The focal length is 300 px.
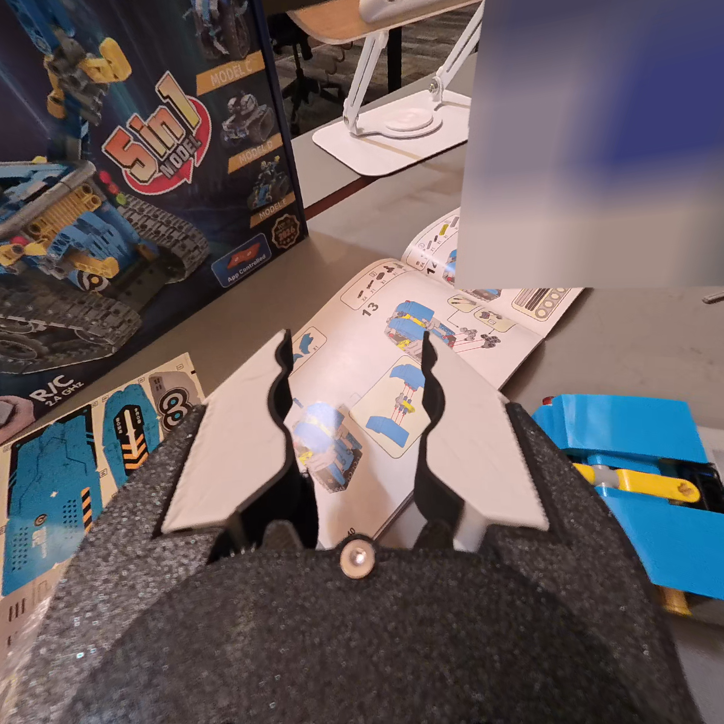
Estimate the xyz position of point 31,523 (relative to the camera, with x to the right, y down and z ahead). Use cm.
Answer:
(-18.8, 9.2, 17.3)

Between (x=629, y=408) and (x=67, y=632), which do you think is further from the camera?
(x=629, y=408)

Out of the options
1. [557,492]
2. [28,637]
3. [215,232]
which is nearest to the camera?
[557,492]

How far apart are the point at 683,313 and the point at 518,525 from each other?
0.795ft

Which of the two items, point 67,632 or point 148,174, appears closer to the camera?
point 67,632

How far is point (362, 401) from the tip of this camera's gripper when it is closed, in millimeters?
49

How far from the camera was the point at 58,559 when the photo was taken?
161mm

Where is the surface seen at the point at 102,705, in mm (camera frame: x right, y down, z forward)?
(-32, 42, 38)

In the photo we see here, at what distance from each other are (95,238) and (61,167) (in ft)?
0.117

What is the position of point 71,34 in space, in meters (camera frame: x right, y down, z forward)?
(-0.122, -0.137, 0.127)

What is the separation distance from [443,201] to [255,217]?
0.184 meters

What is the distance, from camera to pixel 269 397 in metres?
0.093

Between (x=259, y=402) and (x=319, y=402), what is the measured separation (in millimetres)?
98

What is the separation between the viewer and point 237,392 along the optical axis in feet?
0.310

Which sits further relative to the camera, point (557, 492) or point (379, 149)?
point (379, 149)

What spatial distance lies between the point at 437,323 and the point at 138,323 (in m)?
0.214

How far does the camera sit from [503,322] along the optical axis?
0.198m

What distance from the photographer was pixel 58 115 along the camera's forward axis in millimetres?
138

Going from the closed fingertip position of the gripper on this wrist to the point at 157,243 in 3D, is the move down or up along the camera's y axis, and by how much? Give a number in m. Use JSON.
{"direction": "up", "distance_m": 0.064}

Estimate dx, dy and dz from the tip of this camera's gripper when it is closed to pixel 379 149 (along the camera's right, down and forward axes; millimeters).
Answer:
(21, -245, 219)

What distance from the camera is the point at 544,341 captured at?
0.203 metres

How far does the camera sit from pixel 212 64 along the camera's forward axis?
0.167m

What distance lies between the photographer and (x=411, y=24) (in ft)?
10.764

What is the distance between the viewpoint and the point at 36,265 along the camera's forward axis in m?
0.163

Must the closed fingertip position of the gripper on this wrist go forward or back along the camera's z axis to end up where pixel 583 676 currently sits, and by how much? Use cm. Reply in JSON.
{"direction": "back", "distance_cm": 11.3}

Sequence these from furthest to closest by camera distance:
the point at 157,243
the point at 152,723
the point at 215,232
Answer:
the point at 215,232
the point at 157,243
the point at 152,723

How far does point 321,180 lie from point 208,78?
195 millimetres
